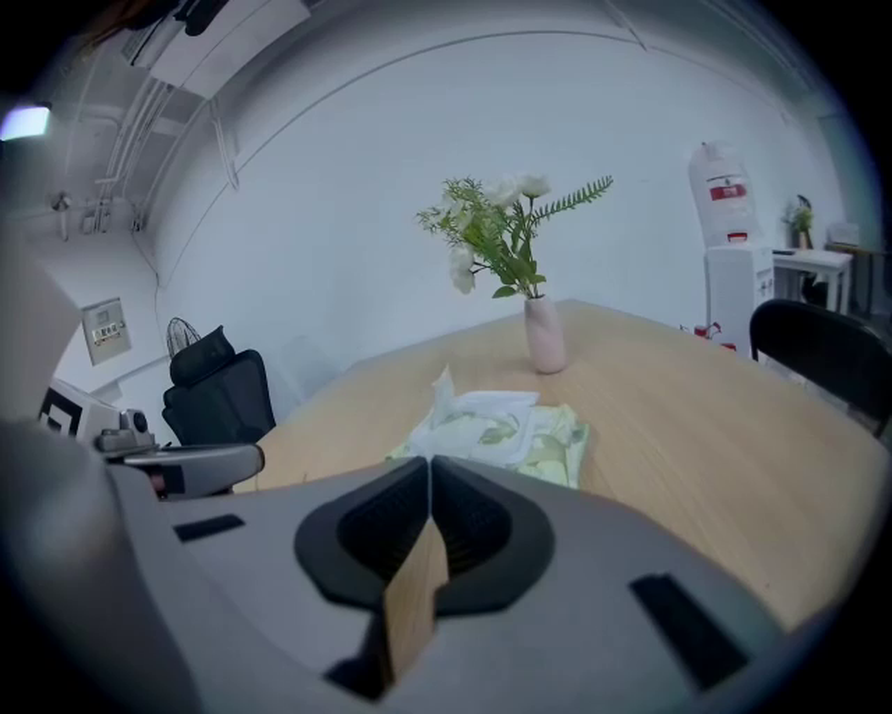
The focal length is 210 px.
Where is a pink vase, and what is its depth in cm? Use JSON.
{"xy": [545, 336], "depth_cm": 29.6}
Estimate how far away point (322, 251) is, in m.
0.824
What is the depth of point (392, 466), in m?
0.099
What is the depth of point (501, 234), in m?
0.224
